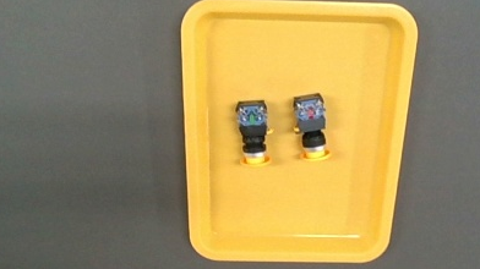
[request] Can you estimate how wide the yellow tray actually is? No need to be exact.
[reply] 26 cm
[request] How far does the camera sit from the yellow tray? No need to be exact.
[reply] 64 cm
